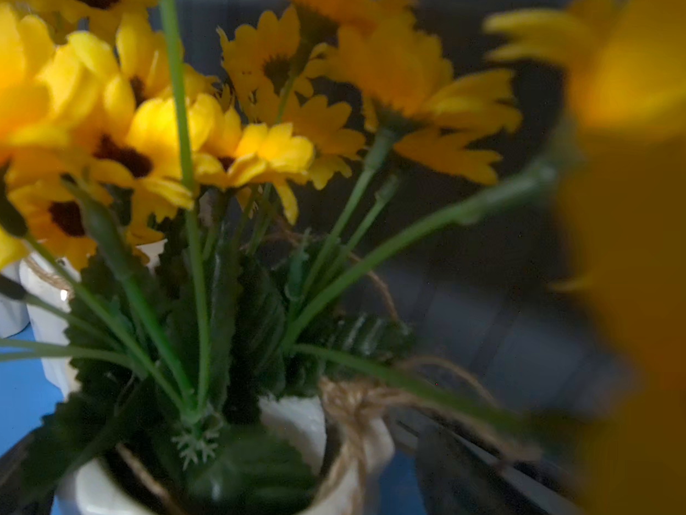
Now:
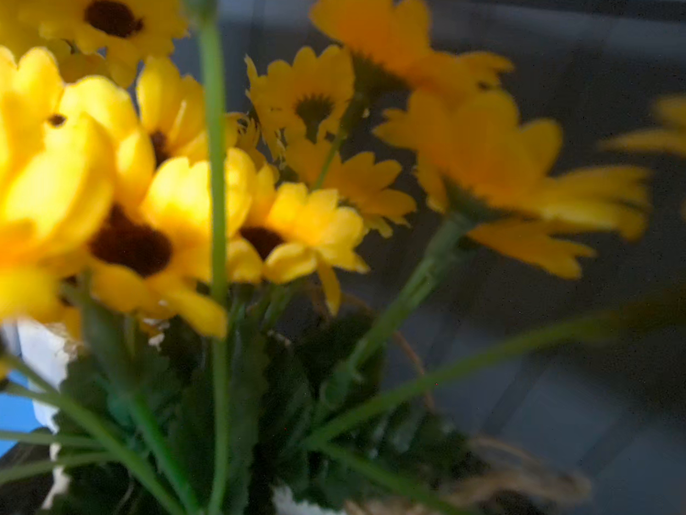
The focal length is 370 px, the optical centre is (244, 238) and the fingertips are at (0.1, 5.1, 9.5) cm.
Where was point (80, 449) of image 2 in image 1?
[89, 346]
